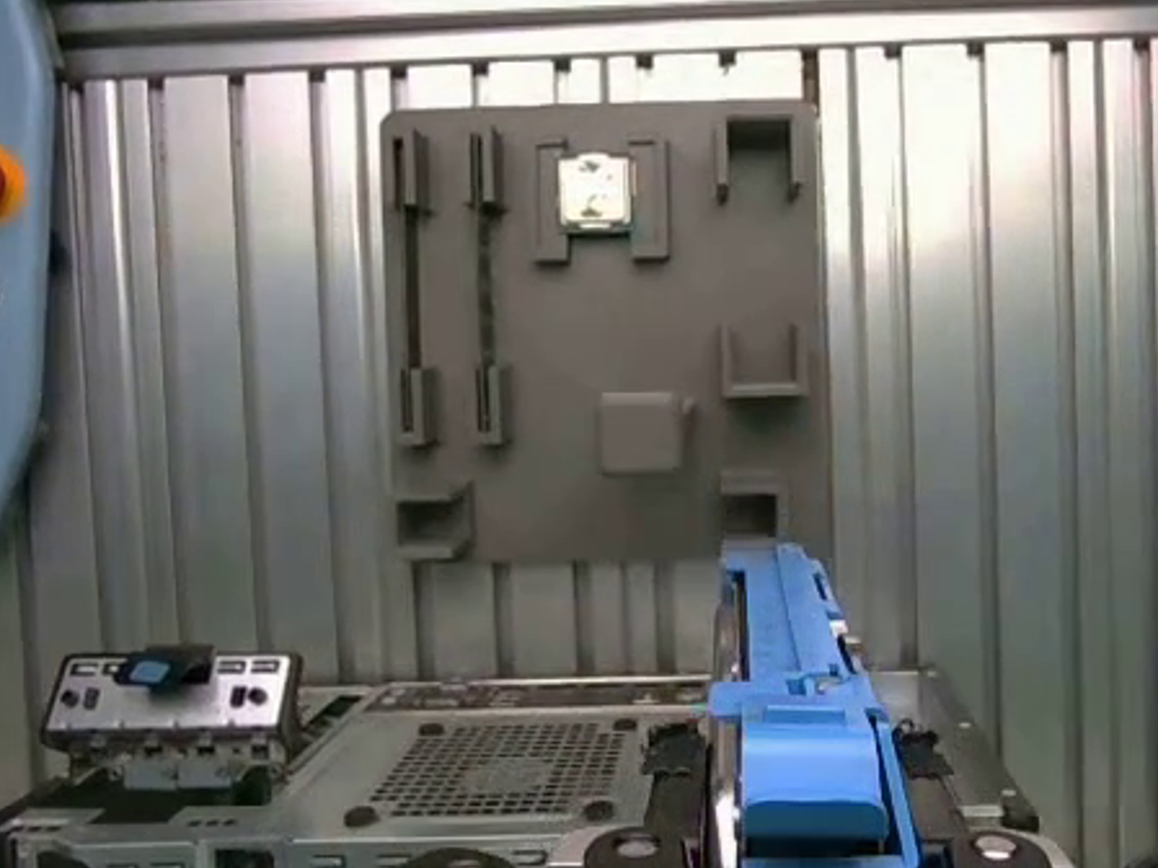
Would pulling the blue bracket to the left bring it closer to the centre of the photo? yes
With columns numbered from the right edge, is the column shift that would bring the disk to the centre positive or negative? positive
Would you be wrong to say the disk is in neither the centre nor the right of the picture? yes
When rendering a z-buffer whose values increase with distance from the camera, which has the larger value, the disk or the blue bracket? the disk
